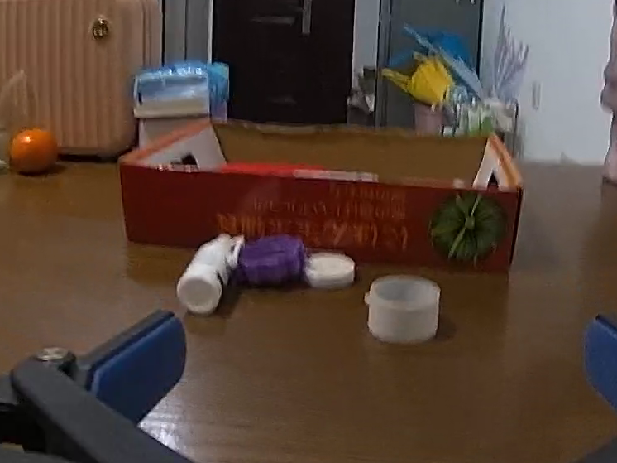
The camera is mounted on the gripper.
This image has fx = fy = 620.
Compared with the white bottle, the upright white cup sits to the right in the photo.
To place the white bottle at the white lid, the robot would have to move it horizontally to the right in the image.
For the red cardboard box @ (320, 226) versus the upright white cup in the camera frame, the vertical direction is up.
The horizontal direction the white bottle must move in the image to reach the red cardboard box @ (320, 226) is right.
